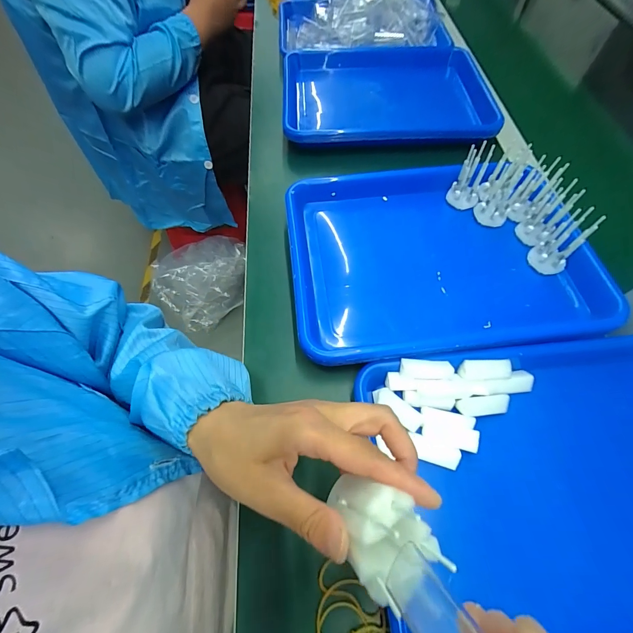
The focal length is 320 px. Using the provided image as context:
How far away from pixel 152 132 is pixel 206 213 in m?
0.285

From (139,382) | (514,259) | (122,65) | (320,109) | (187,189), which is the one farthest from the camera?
(187,189)

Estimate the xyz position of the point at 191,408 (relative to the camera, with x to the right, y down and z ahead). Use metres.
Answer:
(-0.086, 0.063, 0.220)

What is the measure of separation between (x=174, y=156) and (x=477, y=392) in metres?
0.860

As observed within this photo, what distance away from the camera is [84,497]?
0.178 metres

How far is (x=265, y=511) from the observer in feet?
0.585

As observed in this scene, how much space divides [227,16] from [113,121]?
14.83 inches

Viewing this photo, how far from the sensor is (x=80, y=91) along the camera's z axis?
70.0cm

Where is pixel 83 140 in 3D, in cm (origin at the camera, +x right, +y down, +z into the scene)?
(-64.9, -49.0, 89.1)

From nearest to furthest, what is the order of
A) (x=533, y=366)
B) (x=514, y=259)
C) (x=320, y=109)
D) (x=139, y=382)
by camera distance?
(x=139, y=382), (x=533, y=366), (x=514, y=259), (x=320, y=109)

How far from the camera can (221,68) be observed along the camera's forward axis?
797mm

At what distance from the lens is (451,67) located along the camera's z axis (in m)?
0.590

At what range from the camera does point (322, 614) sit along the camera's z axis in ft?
0.802

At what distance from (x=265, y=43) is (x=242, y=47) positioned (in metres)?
0.142

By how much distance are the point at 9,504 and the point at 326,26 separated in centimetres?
80.9

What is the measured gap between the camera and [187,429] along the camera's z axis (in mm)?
213

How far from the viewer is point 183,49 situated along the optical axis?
678mm

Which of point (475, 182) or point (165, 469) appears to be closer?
point (165, 469)

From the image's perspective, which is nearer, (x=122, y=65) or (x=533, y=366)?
(x=533, y=366)

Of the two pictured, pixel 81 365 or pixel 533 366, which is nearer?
pixel 81 365

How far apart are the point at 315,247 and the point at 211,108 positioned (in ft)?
2.139

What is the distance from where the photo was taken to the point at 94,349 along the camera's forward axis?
277 millimetres

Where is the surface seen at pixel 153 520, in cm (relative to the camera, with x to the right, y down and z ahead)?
(-10.7, 13.3, 20.9)
